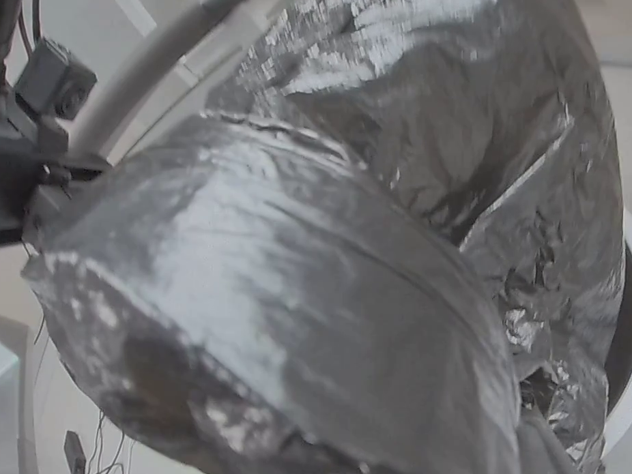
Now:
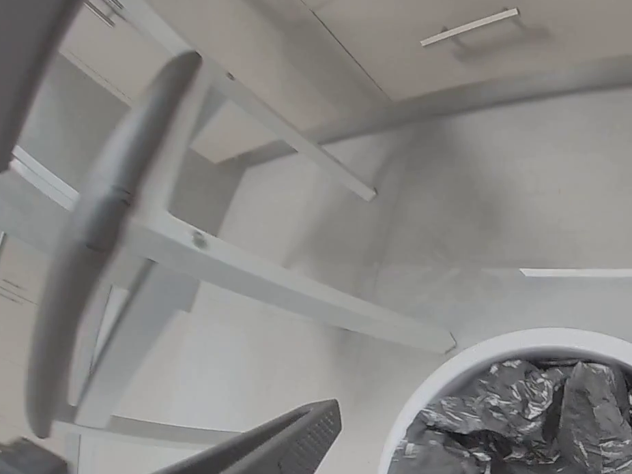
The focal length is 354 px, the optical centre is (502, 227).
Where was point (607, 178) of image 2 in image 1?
[623, 138]
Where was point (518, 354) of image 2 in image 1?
moved
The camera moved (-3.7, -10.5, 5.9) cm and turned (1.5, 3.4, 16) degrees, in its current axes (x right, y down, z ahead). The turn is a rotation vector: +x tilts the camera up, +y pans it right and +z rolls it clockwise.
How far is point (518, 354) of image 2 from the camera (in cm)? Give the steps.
Match in image 1: it moved, so can't triangulate
Depth ≈ 21.4 cm
